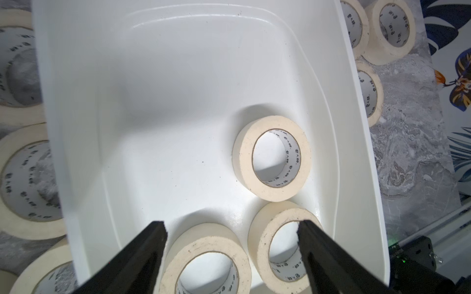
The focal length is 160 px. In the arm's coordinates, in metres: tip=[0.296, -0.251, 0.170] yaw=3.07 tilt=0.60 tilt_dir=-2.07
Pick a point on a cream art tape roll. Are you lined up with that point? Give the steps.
Cream art tape roll: at (277, 189)
Spot straight below the gripper: (203, 182)
Offset right in the picture: about 0.100 m
Offset up in the picture: about -0.008 m
Picture right, in the arm's axes = (cos(yaw), sin(yaw)) = (cos(3.07), sin(3.07)) = (-0.997, 0.072)
Picture up, in the arm's axes = (-sin(yaw), cos(yaw)) = (-0.072, -0.997)
Move = offset right * picture right + offset up * picture up = 0.100 * (-0.997, 0.072) + (-0.008) * (-0.072, -0.997) = (-0.099, 0.015) m
Goal = tip + move = (0.296, -0.251) + (-0.099, 0.015) = (0.197, -0.236) m
Length of the move = sqrt((-0.099)^2 + 0.015^2) = 0.100 m
Lined up (within 0.02 m)? 0.100 >= 0.02, so no
